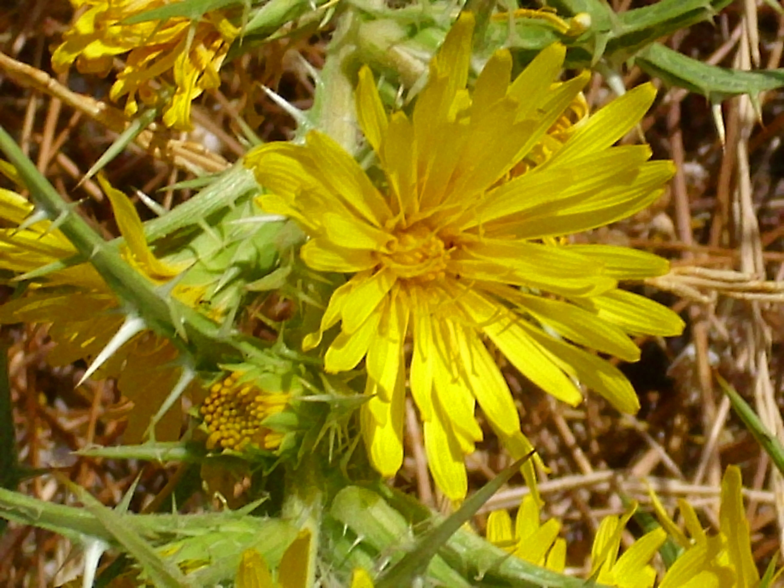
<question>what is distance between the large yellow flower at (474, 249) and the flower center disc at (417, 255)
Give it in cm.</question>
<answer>0.6</answer>
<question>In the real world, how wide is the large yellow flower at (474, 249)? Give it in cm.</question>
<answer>3.5</answer>
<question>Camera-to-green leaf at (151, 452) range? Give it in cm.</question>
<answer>10.2</answer>
